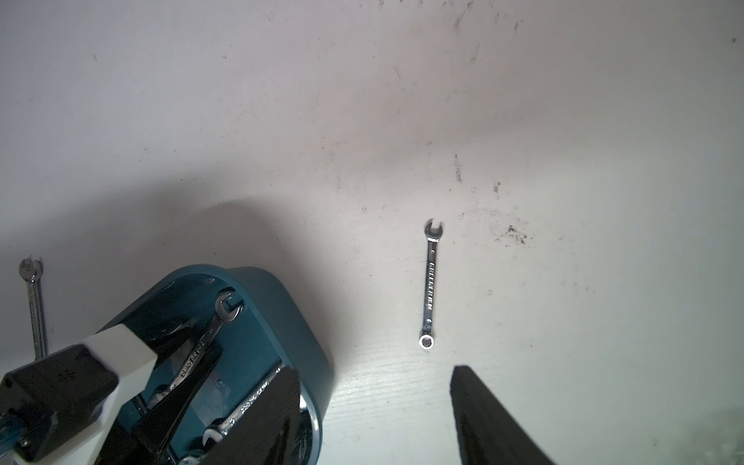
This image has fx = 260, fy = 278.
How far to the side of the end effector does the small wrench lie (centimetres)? right 4.6
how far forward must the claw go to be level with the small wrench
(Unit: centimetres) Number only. 11.4
